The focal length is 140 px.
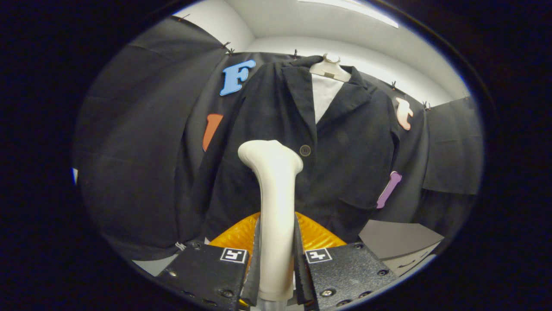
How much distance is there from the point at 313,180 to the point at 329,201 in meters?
0.05

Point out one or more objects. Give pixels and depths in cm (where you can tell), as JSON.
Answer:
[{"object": "black jacket", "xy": [327, 160], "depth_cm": 24.1}, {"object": "grey board", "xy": [396, 239]}, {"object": "white mannequin hanger", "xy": [328, 69]}, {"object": "dark button", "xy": [305, 150], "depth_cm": 24.5}, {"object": "white wall", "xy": [379, 65]}, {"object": "cream-white garment steamer", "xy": [274, 203], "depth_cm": 12.0}]

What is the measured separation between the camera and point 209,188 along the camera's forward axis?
0.874ft

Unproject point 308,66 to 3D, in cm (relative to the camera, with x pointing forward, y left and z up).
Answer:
(29.3, -7.8, 28.2)

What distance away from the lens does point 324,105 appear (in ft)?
0.86

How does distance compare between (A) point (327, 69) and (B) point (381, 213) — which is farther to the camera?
(B) point (381, 213)

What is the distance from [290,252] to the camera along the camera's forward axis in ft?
0.28

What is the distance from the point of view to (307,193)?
232 millimetres

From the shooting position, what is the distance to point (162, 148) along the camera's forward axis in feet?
2.05

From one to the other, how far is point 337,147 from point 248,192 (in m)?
0.19

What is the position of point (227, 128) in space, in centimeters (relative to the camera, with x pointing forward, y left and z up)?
(27.3, 10.9, 6.8)

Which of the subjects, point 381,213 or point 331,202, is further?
point 381,213

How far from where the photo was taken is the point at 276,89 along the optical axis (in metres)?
0.28

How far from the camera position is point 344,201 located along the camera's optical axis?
225mm

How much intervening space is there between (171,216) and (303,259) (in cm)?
117.9

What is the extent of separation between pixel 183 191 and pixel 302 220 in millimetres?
1009

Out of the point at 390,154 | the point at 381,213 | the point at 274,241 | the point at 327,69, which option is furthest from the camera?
the point at 381,213

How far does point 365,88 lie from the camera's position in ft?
0.87
